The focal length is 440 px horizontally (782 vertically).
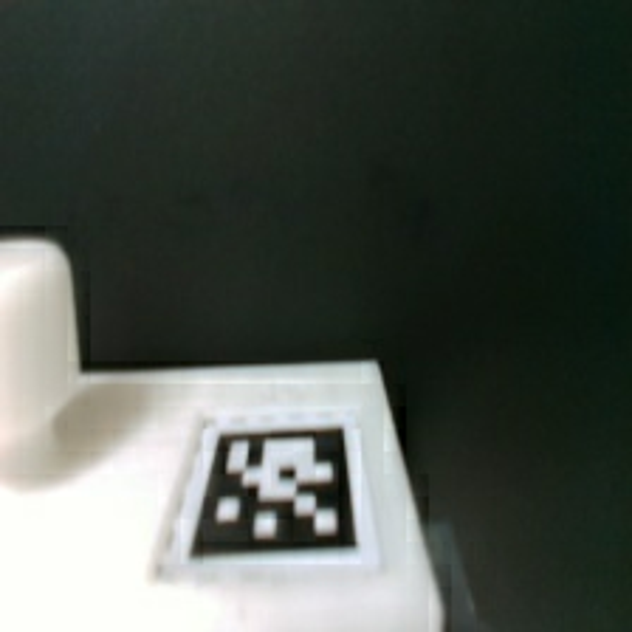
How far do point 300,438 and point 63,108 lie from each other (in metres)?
0.058

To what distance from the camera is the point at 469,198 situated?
0.293ft

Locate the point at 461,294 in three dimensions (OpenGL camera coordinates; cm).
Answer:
(2.9, 0.2, -9.1)

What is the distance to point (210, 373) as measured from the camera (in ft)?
0.289

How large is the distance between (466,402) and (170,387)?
0.197 feet

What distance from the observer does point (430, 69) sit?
86 mm

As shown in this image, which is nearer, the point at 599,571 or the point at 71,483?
the point at 71,483

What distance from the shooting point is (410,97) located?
87mm

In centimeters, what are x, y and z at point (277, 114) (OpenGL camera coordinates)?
(-0.8, 2.1, -8.6)

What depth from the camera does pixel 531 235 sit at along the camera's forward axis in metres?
0.090

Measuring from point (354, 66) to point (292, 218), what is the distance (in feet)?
0.067

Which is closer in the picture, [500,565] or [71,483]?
[71,483]

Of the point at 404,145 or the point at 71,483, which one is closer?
the point at 71,483

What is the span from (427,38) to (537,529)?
64 mm

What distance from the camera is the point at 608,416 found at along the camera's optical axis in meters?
0.096

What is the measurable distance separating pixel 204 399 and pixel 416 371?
4.3 cm

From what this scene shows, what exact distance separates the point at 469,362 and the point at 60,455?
0.076m

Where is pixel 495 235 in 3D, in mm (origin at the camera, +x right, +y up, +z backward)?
(35, 9, -90)

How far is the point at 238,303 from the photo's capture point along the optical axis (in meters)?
0.090

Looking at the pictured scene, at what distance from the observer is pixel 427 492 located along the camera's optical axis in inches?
3.79

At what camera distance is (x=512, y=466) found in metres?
0.096
